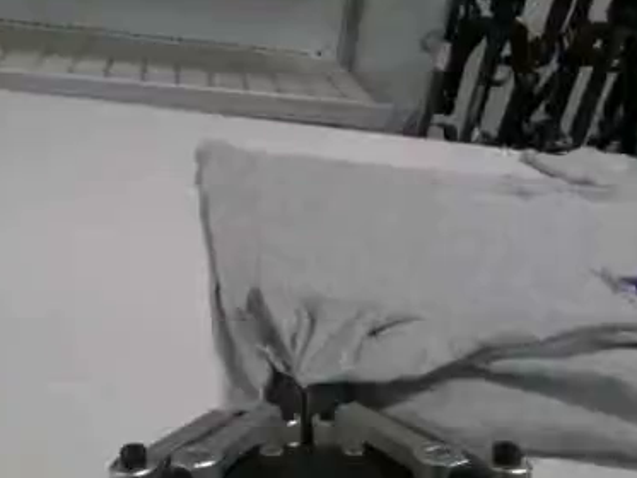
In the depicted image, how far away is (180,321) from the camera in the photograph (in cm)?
26.7

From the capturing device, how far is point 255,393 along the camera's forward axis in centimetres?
21.9

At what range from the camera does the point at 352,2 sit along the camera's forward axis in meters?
1.258

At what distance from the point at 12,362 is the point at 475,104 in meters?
1.061

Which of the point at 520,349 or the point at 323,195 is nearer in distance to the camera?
the point at 520,349

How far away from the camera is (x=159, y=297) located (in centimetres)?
28.2

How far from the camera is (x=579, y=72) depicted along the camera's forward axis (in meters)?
1.188

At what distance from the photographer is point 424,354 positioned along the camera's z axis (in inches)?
10.00

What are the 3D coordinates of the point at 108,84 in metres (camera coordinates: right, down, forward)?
(-0.336, -0.246, 0.878)

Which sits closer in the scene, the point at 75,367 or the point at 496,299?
the point at 75,367

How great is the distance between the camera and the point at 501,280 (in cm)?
35.1

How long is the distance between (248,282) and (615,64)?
117.7cm

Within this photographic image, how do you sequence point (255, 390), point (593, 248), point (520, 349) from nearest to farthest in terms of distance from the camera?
point (255, 390) < point (520, 349) < point (593, 248)

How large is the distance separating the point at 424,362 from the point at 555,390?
6.6 centimetres

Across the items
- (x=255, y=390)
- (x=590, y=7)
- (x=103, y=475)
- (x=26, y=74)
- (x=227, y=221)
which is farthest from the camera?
(x=590, y=7)

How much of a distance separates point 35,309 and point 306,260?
0.492 feet

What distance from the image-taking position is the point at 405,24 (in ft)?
4.255

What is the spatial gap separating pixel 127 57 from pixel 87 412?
95.9 cm

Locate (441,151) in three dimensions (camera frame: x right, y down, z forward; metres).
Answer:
(0.126, -0.091, 0.601)

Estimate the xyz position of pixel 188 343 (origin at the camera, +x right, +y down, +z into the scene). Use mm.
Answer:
(-60, 48, 254)

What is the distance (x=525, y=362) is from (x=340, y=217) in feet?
0.534

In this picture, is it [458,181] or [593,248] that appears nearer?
[593,248]

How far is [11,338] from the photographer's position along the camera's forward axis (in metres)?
0.233
